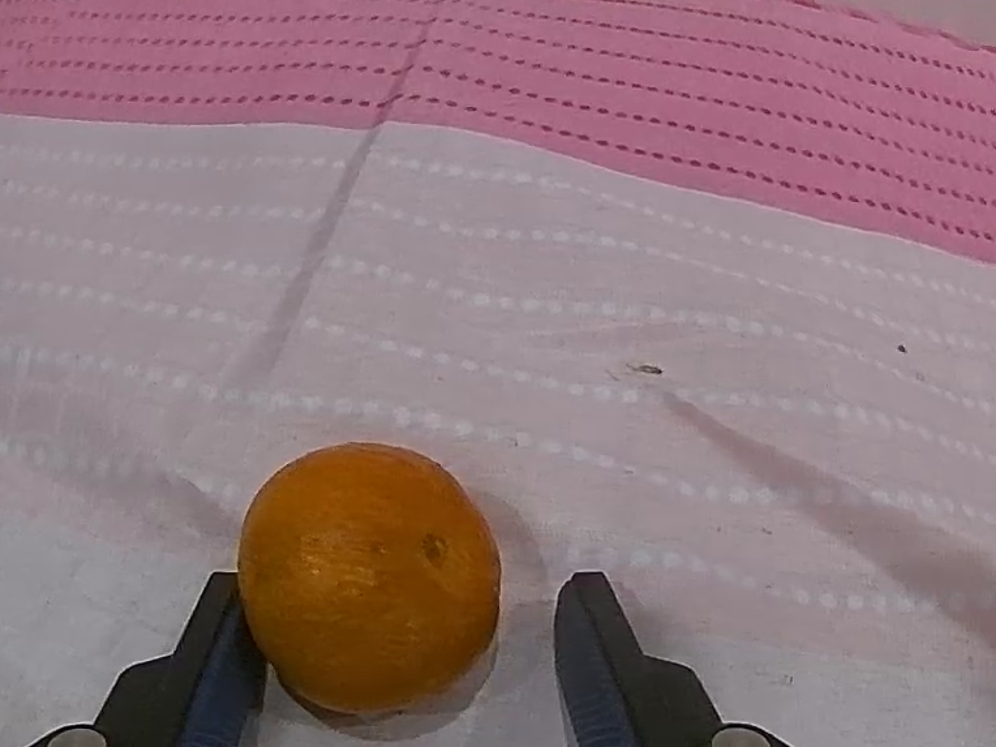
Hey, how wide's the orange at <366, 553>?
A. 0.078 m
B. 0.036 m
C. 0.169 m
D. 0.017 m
B.
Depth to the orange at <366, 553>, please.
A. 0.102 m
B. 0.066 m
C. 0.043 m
A.
